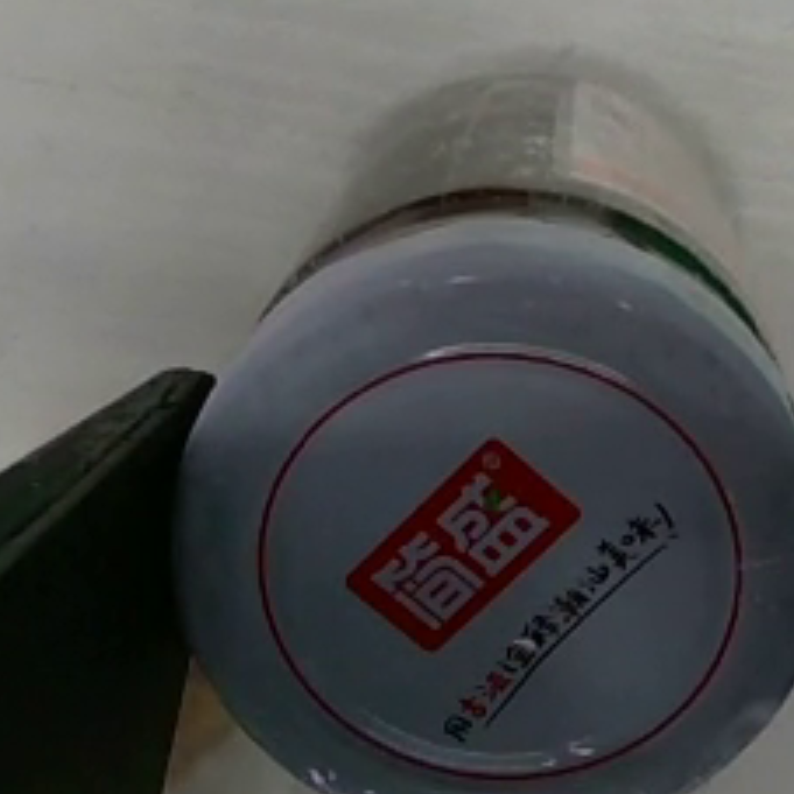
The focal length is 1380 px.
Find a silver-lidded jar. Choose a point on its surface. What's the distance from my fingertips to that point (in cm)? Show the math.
Where the fingertips would meet: pixel (508, 406), depth ~ 14.9 cm
Silver-lidded jar: pixel (501, 543), depth ~ 12.3 cm
Ahead = object depth - fingertip depth = 12.3 - 14.9 = -2.6 cm
Right of the fingertips ~ 0.0 cm
Down from the fingertips ~ 0.9 cm
Straight-line distance = sqrt(ahead**2 + right**2 + down**2) = sqrt((-2.6)**2 + 0.0**2 + 0.9**2) = 2.8 cm
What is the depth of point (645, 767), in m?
0.13
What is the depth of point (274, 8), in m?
0.21
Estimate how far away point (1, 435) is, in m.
0.23
